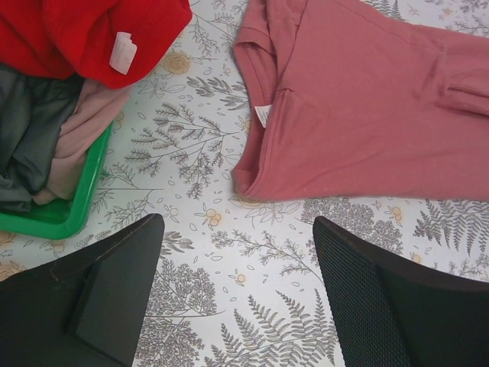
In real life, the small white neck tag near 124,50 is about 3 cm long.
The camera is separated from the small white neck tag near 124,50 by 22 cm.
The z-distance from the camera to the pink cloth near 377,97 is 36 cm.
